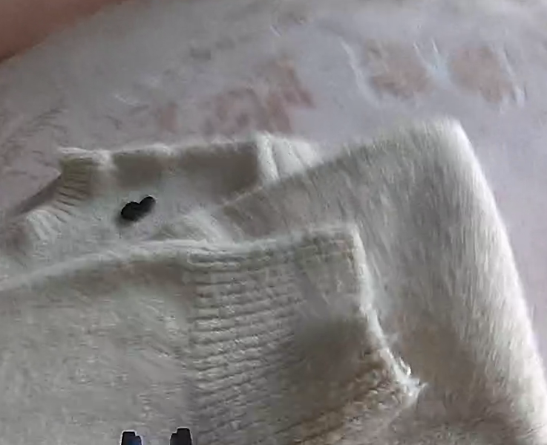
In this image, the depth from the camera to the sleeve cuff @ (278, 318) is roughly 15.1cm.
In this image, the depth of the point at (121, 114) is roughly 34.5cm.
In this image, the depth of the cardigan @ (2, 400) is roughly 15.0cm.
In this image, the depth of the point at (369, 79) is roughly 30.2cm.
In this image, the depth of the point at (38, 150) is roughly 34.7cm.
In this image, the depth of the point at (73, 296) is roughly 17.8cm.
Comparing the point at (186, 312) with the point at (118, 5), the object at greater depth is the point at (118, 5).
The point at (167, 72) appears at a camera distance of 38.2cm.
